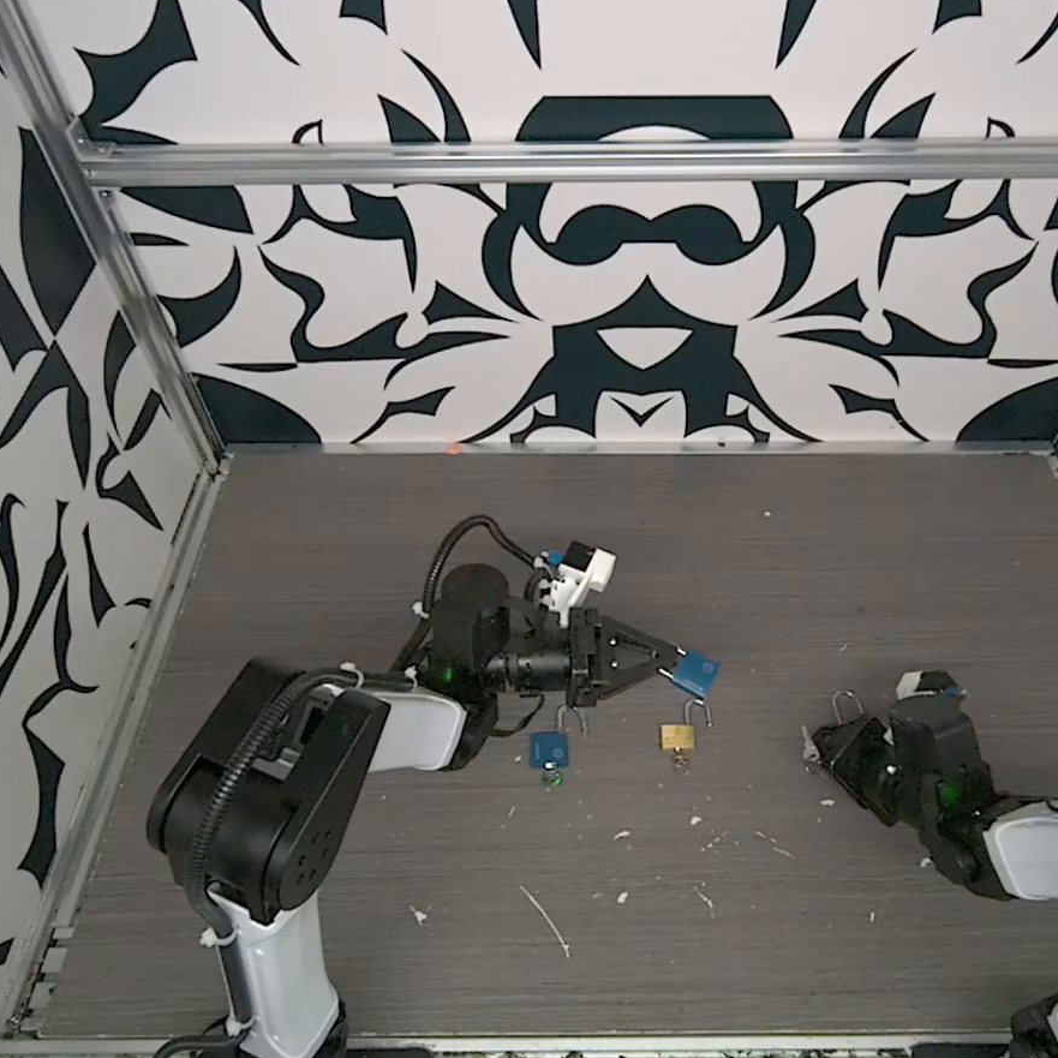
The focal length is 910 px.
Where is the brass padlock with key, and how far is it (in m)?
(677, 742), 0.965 m
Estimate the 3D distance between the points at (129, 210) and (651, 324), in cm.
61.0
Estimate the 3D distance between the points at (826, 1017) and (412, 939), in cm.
38.1
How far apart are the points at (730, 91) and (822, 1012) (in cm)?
88.7
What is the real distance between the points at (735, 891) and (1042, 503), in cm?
70.7
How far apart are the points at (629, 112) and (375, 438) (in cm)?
57.2
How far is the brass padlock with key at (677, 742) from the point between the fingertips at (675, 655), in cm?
16.4
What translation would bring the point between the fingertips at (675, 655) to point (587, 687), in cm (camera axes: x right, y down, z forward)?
-8.1, 2.6, -2.3
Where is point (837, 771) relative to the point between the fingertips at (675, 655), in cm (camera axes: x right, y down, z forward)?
15.0, 10.8, 0.0
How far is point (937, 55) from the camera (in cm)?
89.0
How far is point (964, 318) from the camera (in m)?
1.138
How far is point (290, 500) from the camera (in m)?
1.241
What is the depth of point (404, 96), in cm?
91.2
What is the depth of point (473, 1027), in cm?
79.9
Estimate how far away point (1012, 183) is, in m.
0.994
